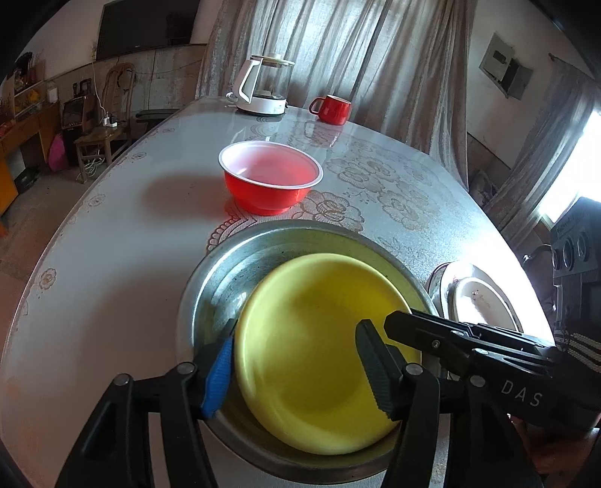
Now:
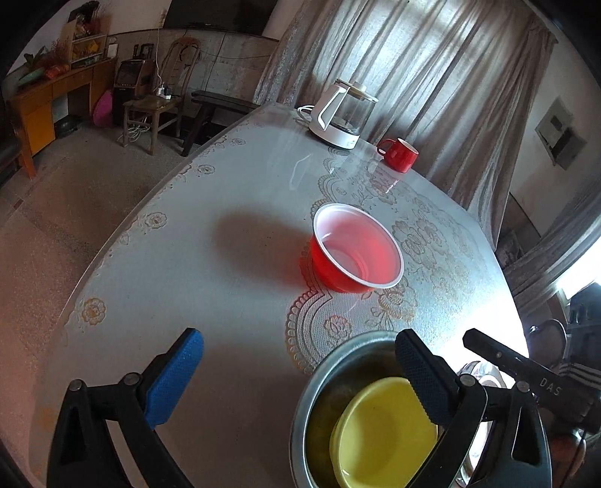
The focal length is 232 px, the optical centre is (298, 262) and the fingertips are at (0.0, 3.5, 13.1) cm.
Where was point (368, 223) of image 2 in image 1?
[281, 150]
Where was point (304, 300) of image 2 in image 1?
[226, 227]
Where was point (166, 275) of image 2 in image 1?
[103, 234]
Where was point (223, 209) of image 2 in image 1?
[153, 178]
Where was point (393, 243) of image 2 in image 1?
[310, 159]
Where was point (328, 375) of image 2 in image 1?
[225, 258]
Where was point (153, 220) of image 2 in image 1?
[94, 201]
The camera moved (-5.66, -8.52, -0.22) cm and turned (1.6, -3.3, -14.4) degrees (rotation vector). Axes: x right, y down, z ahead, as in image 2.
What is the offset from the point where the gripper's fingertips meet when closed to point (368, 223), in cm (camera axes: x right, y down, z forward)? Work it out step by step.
Same point in image 1: (281, 150)
Lens distortion: too large to triangulate
Depth by eye ≈ 28.4 cm
Right of the camera ≈ 9.0 cm
Down from the camera ≈ -5.0 cm
From the fingertips = (right, down, depth) − fingertips = (9.0, -5.0, 28.4) − (0.0, 3.5, 13.1) = (9.0, -8.5, 15.3) cm
Between the fingers? no
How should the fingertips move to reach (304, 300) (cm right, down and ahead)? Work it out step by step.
Same point in image 1: (226, 227)
Lens distortion: small
Without the rotation = (226, 227) rotated by (-1.6, 3.3, 14.4) degrees = (250, 219)
Parallax in y = 219 − 300 = -81 px
Pixels from centre = 219 − 262 = -43 px
Depth = (focal length × move down − pixels from centre × move ahead) / parallax = (232 × (-8.52) − (-43) × (-0.22)) / (-81) = (-1976.64 − 9.46) / (-81) = -1986.1 / (-81) = 24.5 cm
Right of the camera = (x − centre x) × depth / focal length = (304 − 298) × 24.5 / 232 = 0.6 cm
Down from the camera = (y − centre y) × depth / focal length = (300 − 262) × 24.5 / 232 = 4.0 cm
From the fingertips = (right, down, depth) − fingertips = (0.6, 4.0, 24.5) − (0.0, 3.5, 13.1) = (0.6, 0.5, 11.4) cm
Between the fingers? no
